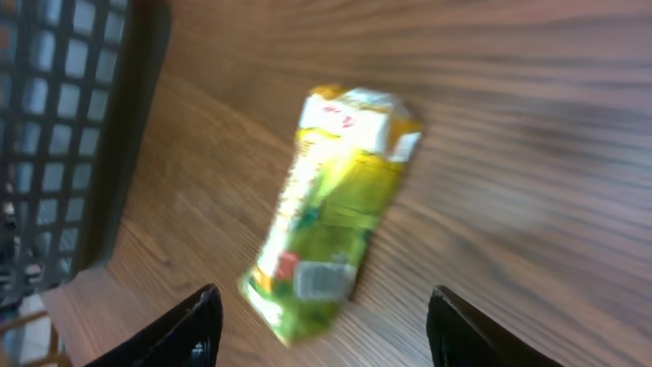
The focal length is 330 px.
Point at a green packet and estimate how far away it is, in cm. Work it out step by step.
Location: (359, 133)
Edges: (270, 325), (375, 92)
Size in the image = sqrt((375 - 270)^2 + (325 - 92)^2) = 256 px
Real size ≈ 12.8 cm
Depth = focal length * real size / size in the image = 330 * 12.8 / 256 = 16.5 cm
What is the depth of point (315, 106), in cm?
17.2
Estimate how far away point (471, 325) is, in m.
0.07
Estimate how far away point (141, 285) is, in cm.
35.7
